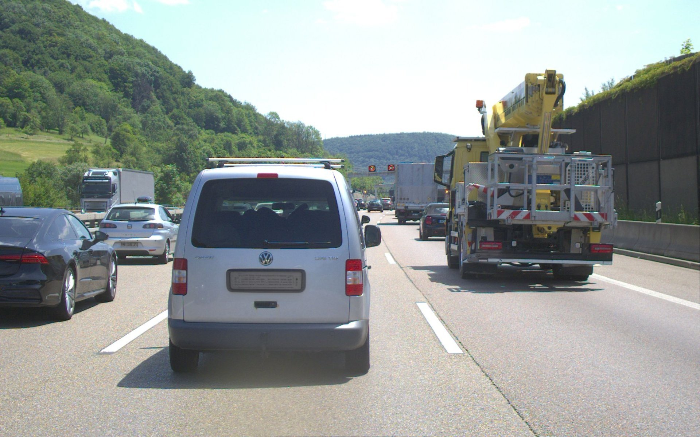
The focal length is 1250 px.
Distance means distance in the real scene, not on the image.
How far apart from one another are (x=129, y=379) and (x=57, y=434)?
2.60 meters

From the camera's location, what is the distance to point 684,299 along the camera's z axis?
1942 centimetres

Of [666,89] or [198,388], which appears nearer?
[198,388]

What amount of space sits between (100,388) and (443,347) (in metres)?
4.11

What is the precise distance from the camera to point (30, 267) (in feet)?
47.3

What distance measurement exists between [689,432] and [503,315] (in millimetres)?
8234

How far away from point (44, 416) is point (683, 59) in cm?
3454

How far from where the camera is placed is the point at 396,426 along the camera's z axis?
27.9 feet

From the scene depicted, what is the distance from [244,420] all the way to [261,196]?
3.77m

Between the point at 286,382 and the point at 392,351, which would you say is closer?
the point at 286,382

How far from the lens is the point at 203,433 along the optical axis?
8.17 meters

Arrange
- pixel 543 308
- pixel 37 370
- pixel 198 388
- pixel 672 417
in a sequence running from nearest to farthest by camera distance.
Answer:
pixel 672 417
pixel 198 388
pixel 37 370
pixel 543 308

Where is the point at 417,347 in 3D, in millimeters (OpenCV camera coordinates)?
(727, 1375, 12901)

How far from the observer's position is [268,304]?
989 centimetres

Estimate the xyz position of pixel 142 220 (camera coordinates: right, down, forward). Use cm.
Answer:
(-472, 16, 2867)

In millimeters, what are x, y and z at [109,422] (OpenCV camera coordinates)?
(-1617, 1410, 8482)

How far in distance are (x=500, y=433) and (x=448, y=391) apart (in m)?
1.66

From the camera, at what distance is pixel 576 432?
8209 mm

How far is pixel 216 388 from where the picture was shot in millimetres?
10070

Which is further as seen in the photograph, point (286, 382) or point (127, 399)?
point (286, 382)

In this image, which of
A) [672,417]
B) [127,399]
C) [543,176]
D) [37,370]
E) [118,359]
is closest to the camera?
[672,417]

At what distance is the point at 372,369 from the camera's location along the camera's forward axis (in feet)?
34.0

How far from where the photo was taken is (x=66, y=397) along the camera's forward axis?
956 centimetres
